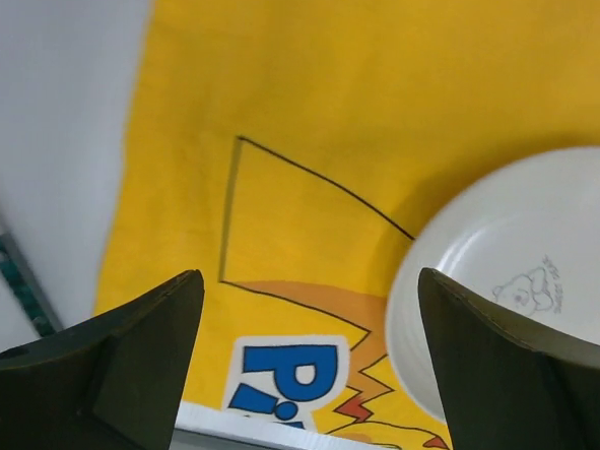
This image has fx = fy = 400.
Tell me the distance from the viewpoint to the spot at column 4, row 231. I need it in inches. 9.3in
How much more depth does the spot at column 82, row 97 have than the spot at column 534, row 384 in inches? 5.5in
What's the camera depth reading for the spot at column 205, row 182 in inches? 8.9in
What distance separates the spot at column 82, row 97 from the spot at column 205, row 182 in inches? 3.0in
Has the spot at column 487, row 232 got more than 5in of space between it and the camera? Yes
Tell me the distance between the camera and the spot at column 38, row 241. I need it in inches. 9.4in
Let me know the depth of the spot at column 338, row 113. I need it in inches. 8.5in
